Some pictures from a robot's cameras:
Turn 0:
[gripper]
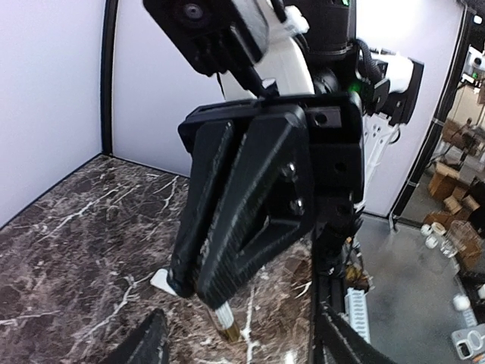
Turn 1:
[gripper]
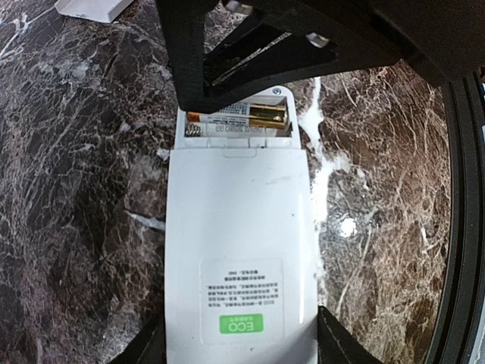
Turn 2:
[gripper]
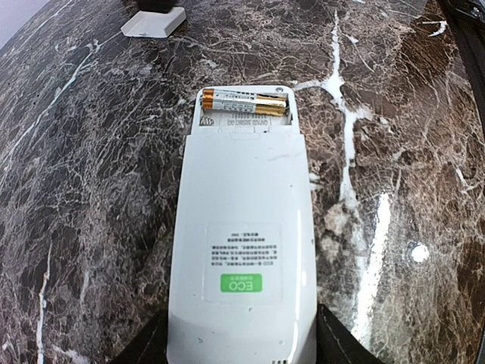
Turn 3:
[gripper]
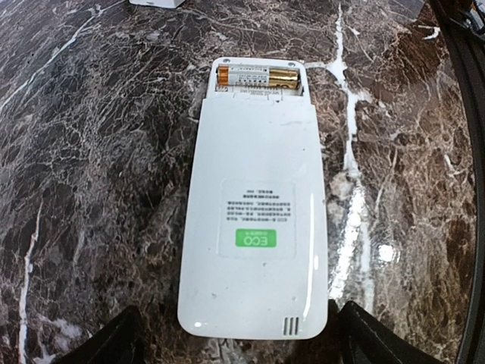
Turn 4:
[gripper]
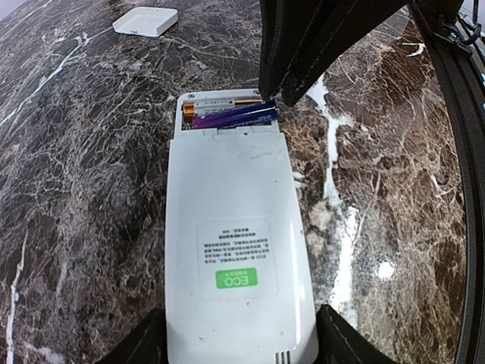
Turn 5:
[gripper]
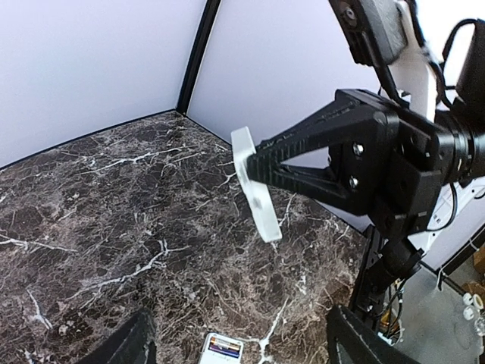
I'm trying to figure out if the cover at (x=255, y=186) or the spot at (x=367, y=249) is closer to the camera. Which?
cover at (x=255, y=186)
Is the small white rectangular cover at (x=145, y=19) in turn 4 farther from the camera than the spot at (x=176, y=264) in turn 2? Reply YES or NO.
YES.
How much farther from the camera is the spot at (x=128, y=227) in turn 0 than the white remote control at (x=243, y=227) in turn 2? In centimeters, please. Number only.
45.4
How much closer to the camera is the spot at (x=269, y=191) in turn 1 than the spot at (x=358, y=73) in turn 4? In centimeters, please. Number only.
7.5
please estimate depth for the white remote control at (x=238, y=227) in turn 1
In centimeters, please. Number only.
8.9
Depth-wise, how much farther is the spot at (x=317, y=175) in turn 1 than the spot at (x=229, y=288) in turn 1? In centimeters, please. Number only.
3.9
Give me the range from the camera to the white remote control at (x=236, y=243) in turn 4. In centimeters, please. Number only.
9.5
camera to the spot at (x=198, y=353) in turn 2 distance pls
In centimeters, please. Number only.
7.7
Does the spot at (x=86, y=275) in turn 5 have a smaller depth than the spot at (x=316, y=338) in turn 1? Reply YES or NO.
NO.
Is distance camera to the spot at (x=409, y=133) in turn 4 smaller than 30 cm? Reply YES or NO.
YES.
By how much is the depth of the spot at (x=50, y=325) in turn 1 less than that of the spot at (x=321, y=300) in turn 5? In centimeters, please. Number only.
34.9
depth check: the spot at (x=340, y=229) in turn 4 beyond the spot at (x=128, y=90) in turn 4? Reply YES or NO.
NO.
